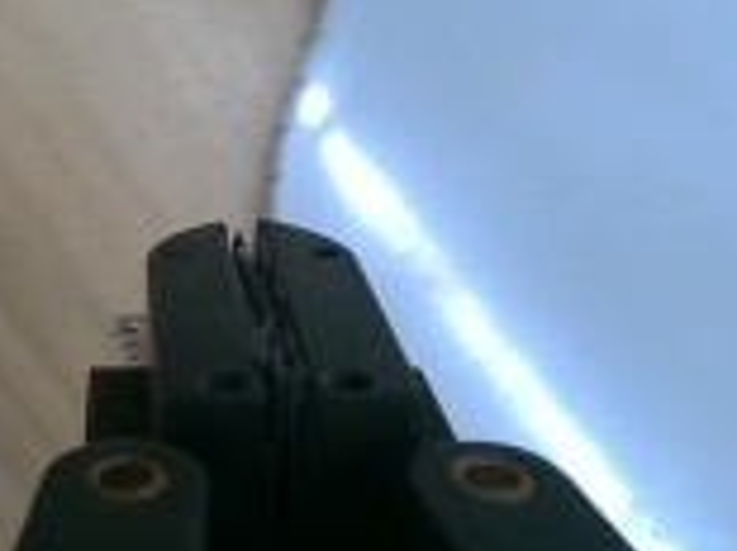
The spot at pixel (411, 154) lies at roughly 22.0 centimetres from the camera.
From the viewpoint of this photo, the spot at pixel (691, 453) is 23.3 centimetres away.
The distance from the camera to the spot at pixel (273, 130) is 22.7 centimetres.
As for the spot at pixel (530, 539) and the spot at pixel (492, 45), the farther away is the spot at pixel (492, 45).
